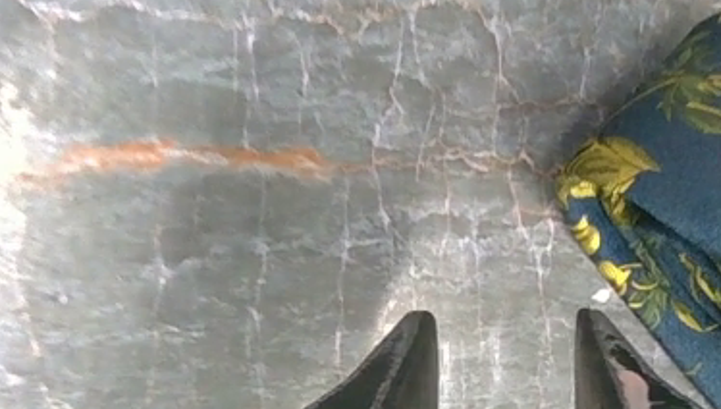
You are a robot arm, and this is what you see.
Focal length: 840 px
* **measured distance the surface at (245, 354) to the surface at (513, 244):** 6.9 cm
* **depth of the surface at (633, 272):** 20.8 cm
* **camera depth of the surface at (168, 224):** 18.8 cm
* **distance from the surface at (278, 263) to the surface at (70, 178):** 4.5 cm
